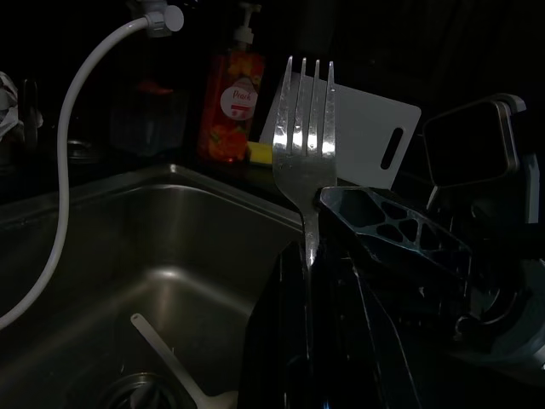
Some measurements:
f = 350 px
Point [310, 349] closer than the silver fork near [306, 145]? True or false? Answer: True
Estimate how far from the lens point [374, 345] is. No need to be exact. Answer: 7 cm
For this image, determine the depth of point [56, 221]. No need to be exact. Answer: 41 cm
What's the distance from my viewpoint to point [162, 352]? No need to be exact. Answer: 48 cm
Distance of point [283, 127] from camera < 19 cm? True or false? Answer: True
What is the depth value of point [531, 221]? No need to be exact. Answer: 14 cm
